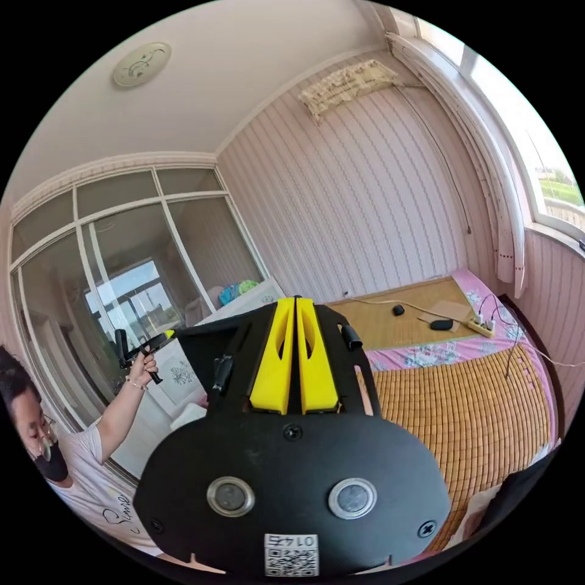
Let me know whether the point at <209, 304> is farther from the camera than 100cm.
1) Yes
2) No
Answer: 1
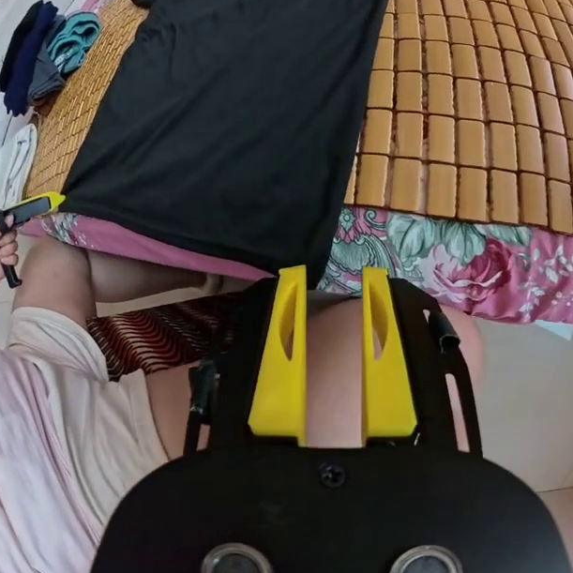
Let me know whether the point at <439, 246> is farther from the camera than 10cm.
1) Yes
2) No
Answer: 1
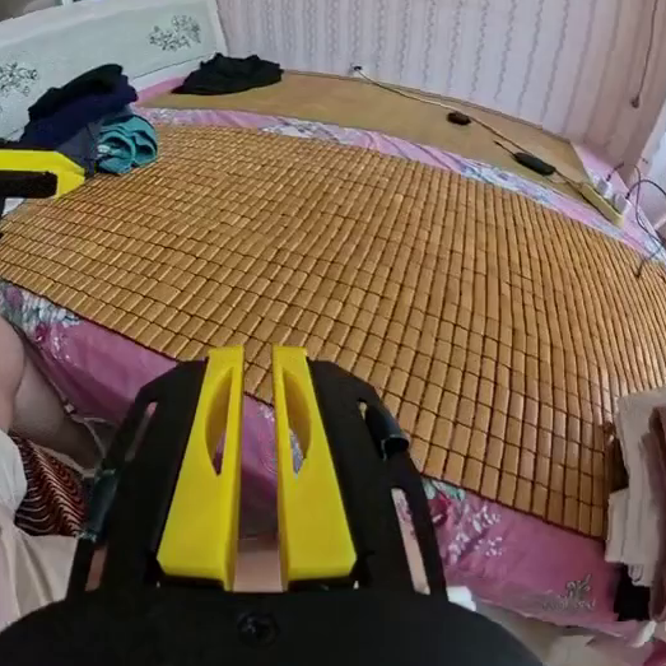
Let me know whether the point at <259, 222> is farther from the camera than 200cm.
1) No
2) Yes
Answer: 1
